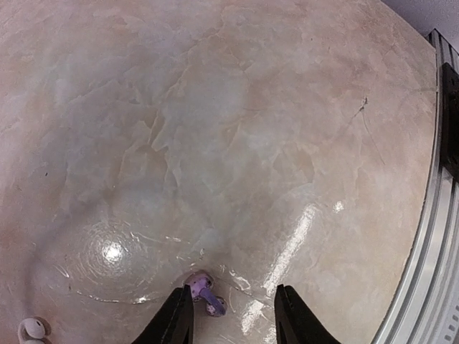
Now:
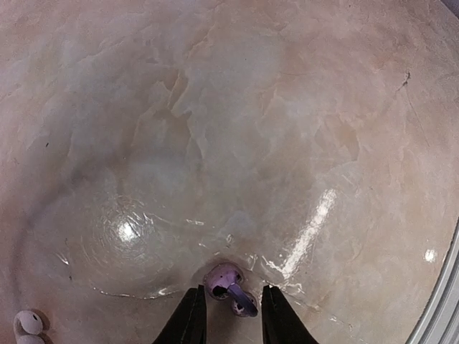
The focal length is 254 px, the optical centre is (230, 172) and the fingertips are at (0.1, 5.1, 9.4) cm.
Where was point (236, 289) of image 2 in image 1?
[207, 293]
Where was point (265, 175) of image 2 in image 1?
[230, 198]
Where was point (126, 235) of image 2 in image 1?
[116, 251]
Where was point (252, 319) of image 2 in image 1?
[222, 318]
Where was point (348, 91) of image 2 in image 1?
[306, 121]
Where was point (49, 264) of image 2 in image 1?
[50, 277]
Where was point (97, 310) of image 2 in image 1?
[92, 315]
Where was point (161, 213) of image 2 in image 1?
[144, 232]
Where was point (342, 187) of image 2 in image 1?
[299, 206]
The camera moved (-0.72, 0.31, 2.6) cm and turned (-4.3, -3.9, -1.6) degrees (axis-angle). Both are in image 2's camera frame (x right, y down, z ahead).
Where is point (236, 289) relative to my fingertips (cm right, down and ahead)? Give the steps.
Match in image 1: (207, 293)
Lens distortion: too large to triangulate
Estimated depth ≈ 10.2 cm
Right of the camera ≈ 0.3 cm
Down from the camera ≈ 5.1 cm
Offset = (right, down, depth) − fingertips = (0.3, 5.1, 10.2) − (0.1, 5.1, 9.4) = (0.2, 0.0, 0.8) cm
Between the fingers? maybe
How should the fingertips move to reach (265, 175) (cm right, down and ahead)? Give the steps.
Match in image 1: (230, 198)
Lens distortion: small
Without the rotation = (230, 198) rotated by (4.3, 3.9, 1.6) degrees = (247, 179)
Disparity in x = 247 − 265 = -18 px
Pixels from centre = 247 − 230 = 17 px
Depth = (focal length × move right − pixels from centre × move ahead) / disparity = (254 × (-0.72) − 17 × 2.6) / (-18) = (-182.88 − 44.2) / (-18) = -227.08 / (-18) = 12.6 cm
Right of the camera = (x − centre x) × depth / focal length = (265 − 230) × 12.6 / 254 = 1.7 cm
Down from the camera = (y − centre y) × depth / focal length = (175 − 172) × 12.6 / 254 = 0.1 cm
Offset = (right, down, depth) − fingertips = (1.7, 0.1, 12.6) − (0.1, 5.1, 9.4) = (1.6, -5.0, 3.2) cm
Between the fingers? no
